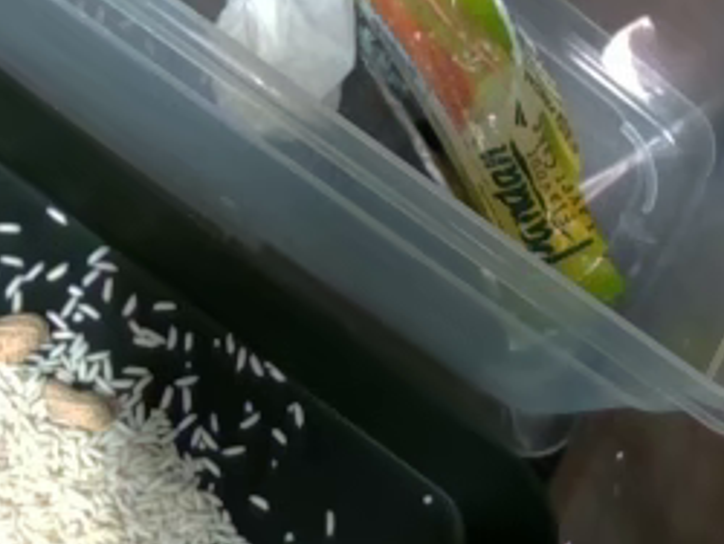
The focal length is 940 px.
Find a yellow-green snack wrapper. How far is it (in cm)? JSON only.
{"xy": [467, 76], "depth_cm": 27.9}
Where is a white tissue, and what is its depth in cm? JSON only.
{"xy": [288, 15], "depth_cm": 25.4}
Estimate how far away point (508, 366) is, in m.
0.249
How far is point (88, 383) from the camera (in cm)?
25.5
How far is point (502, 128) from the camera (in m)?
0.279
